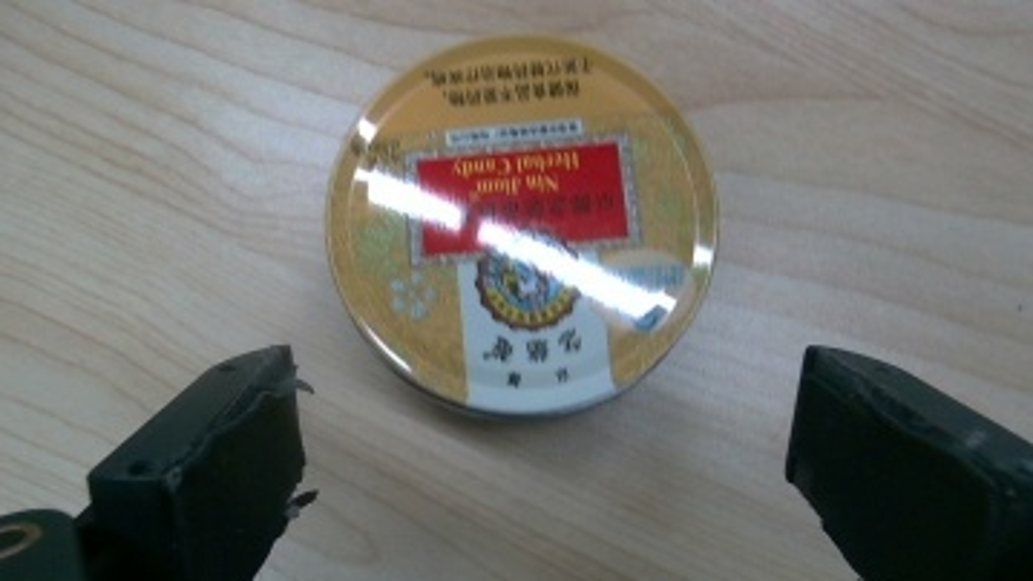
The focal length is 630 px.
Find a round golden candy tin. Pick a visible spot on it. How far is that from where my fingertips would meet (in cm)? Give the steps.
Where the fingertips would meet: at (543, 381), depth ≈ 11.2 cm
Round golden candy tin: at (522, 191), depth ≈ 11.1 cm
Ahead = object depth - fingertip depth = 11.1 - 11.2 = -0.1 cm
Right of the fingertips ≈ -0.4 cm
Down from the fingertips ≈ -3.4 cm
Distance = √(ahead² + right² + down²) = √((-0.1)² + (-0.4)² + (-3.4)²) = 3.4 cm
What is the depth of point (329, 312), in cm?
13.1
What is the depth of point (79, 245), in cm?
13.4
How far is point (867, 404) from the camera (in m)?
0.076
